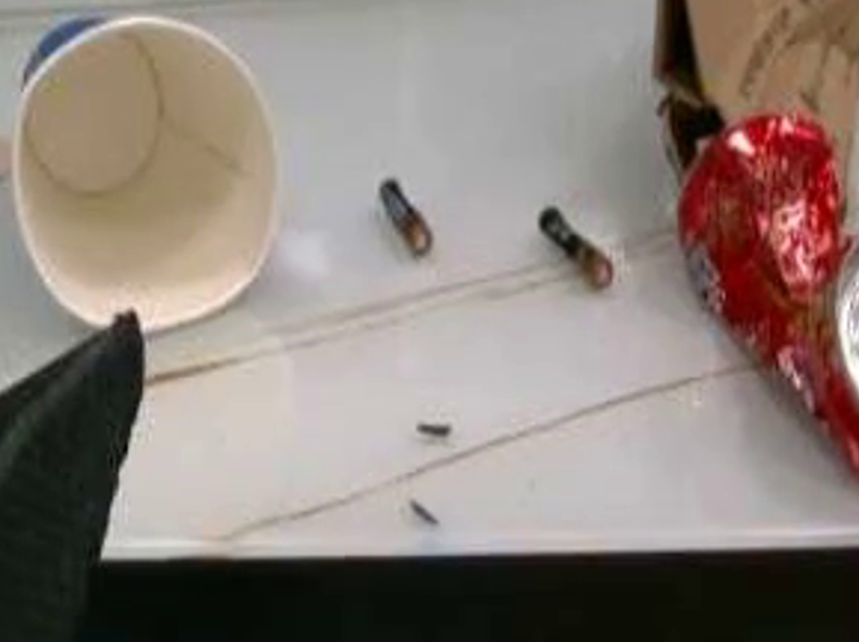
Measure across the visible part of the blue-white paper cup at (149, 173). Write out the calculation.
Physical size ≈ 9.0 cm
Edges: (13, 173), (277, 173)
Size in pixels = 277 − 13 = 264 px
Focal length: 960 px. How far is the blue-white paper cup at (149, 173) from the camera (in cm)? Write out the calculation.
Depth = focal length × physical size ÷ size in pixels = 960 × 9.0 ÷ 264 = 32.7 cm
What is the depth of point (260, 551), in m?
0.264
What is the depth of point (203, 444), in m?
0.296
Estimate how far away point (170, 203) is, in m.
0.372
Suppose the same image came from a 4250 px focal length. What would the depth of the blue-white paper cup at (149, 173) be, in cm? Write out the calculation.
Depth = focal length × physical size ÷ size in pixels = 4250 × 9.0 ÷ 264 = 144.9 cm
